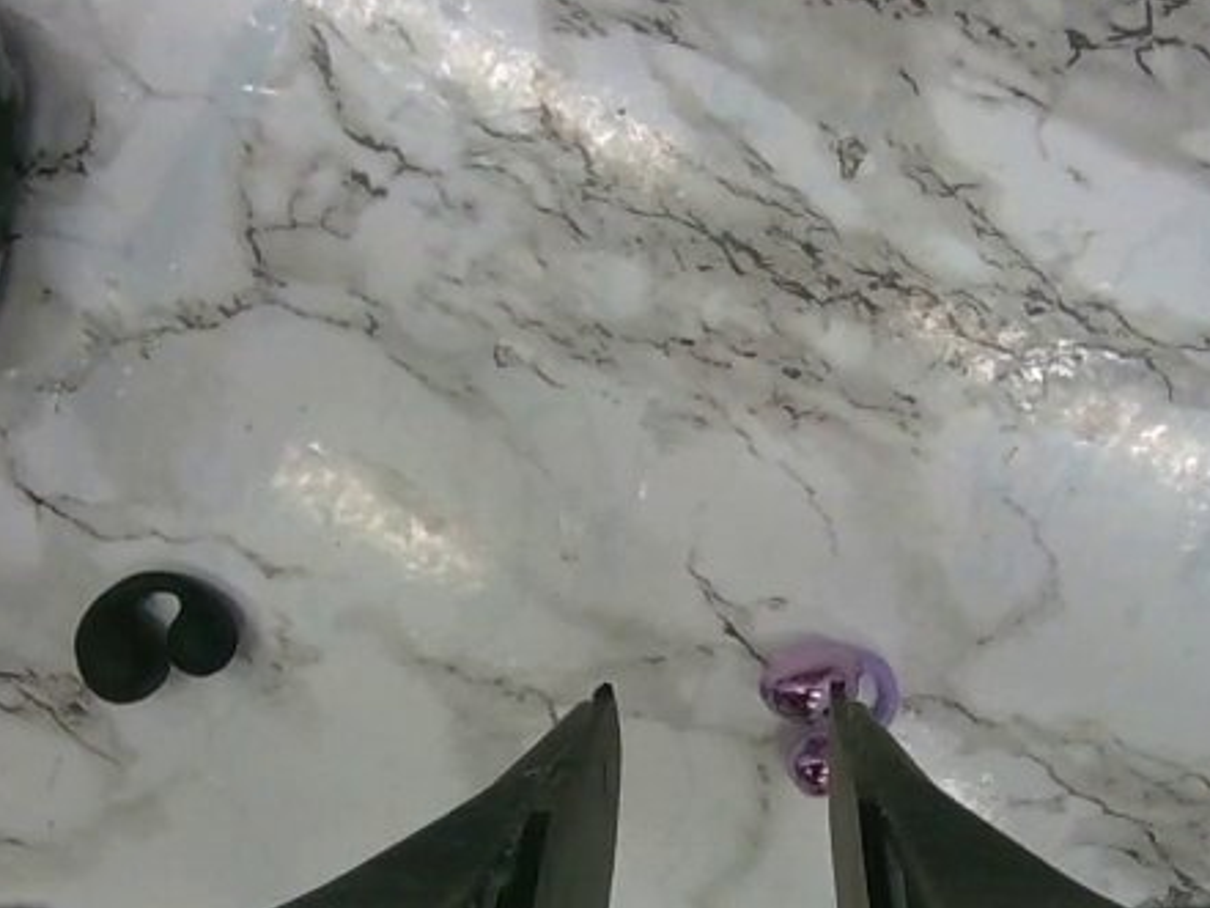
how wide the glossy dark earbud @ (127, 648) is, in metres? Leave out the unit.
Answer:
0.02
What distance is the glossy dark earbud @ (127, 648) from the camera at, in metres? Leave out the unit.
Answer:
0.19
